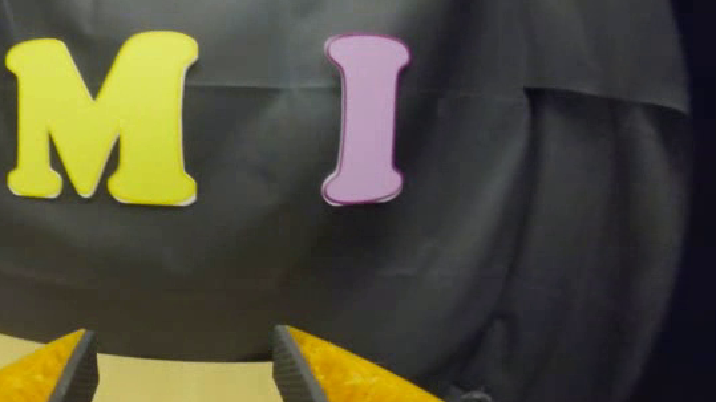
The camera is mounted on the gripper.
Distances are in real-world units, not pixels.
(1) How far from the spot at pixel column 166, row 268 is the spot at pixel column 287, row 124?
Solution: 33.2 centimeters
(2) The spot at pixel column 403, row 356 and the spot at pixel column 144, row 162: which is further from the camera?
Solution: the spot at pixel column 403, row 356
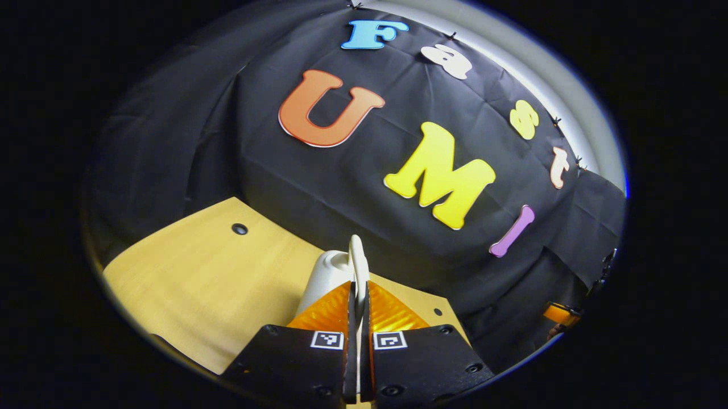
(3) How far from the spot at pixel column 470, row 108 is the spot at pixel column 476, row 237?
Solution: 54.7 centimeters
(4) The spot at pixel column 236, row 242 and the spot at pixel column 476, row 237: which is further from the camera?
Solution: the spot at pixel column 476, row 237
